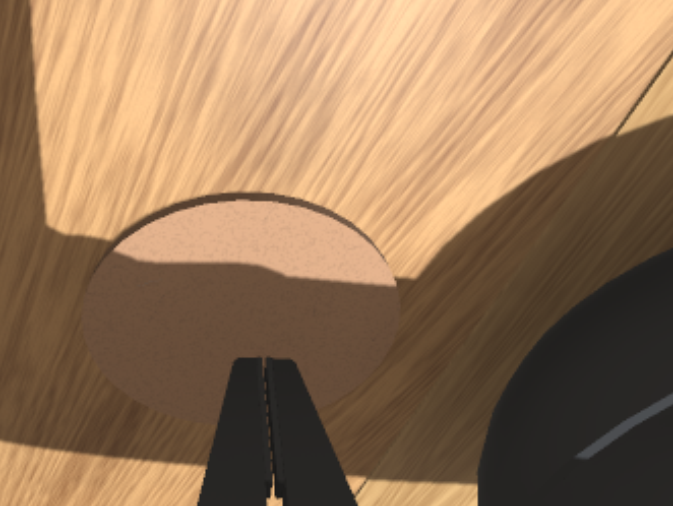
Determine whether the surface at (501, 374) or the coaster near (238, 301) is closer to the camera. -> The nearer one is the coaster near (238, 301).
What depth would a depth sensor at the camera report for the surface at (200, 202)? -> About 11.2 cm from the camera.
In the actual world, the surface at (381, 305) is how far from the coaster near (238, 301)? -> 4.1 cm or so.
